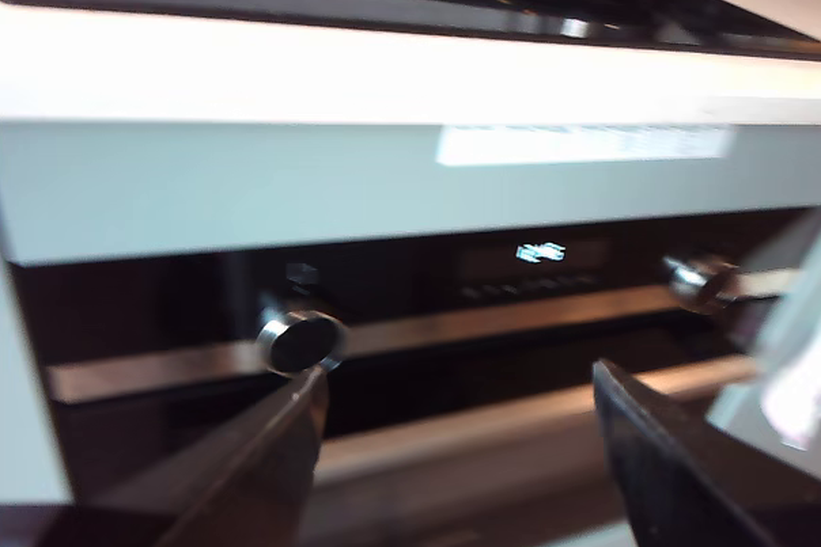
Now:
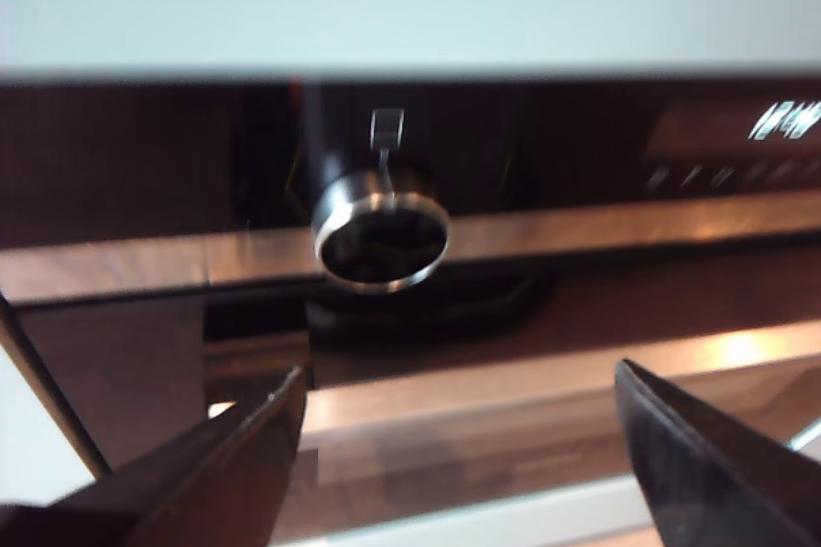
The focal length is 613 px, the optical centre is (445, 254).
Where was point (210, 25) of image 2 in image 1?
[229, 224]
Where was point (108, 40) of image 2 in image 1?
[174, 235]
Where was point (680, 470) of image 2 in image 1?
on the gripper
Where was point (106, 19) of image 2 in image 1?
[175, 225]
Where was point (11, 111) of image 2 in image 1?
[112, 275]
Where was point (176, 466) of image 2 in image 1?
on the gripper
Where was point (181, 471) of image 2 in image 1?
on the gripper
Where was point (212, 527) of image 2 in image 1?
on the gripper
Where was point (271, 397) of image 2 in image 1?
on the gripper
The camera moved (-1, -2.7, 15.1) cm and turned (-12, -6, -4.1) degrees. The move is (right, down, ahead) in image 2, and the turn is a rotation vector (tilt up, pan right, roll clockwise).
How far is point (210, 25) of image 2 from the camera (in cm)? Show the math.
Same point in image 1: (229, 224)
Lens distortion: small
With the camera's turn undone = (229, 224) rotated by (12, 6, 4.1) degrees = (300, 82)
Shift in x = 300 − 210 = 90 px
Pixels from centre = 300 − 445 = -145 px
Depth = (focal length × move right − pixels from centre × move ahead) / shift = (613 × (-1) − (-145) × 15.1) / 90 = (-613 − (-2189.5)) / 90 = 1576.5 / 90 = 17.5 cm
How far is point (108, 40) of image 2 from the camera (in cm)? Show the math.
Same point in image 1: (174, 235)
Lens distortion: small
With the camera's turn undone = (174, 235) rotated by (12, 6, 4.1) degrees = (247, 90)
Shift in x = 247 − 108 = 139 px
Pixels from centre = 247 − 445 = -198 px
Depth = (focal length × move right − pixels from centre × move ahead) / shift = (613 × (-1) − (-198) × 15.1) / 139 = (-613 − (-2989.8)) / 139 = 2376.8 / 139 = 17.1 cm
